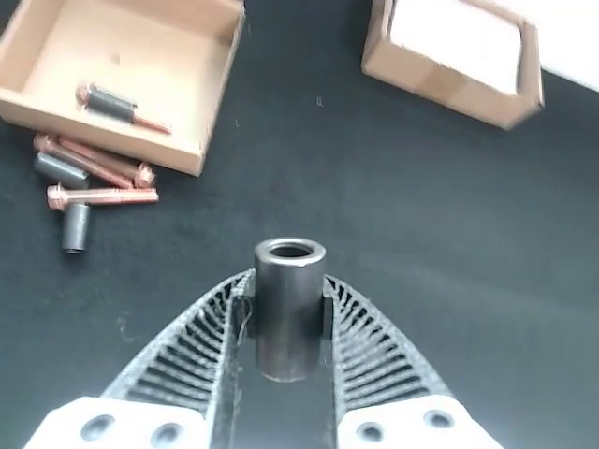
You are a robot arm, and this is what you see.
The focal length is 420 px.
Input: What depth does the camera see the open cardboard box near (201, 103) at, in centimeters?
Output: It's about 38.3 centimeters away.
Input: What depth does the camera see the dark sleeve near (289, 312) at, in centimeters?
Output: It's about 11.7 centimeters away.
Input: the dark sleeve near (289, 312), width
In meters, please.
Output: Approximately 0.020 meters.
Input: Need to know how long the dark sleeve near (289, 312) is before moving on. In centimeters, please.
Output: 4.2 centimeters, roughly.
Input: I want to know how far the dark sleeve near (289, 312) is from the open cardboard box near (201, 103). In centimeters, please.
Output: Best guess: 30.7 centimeters.
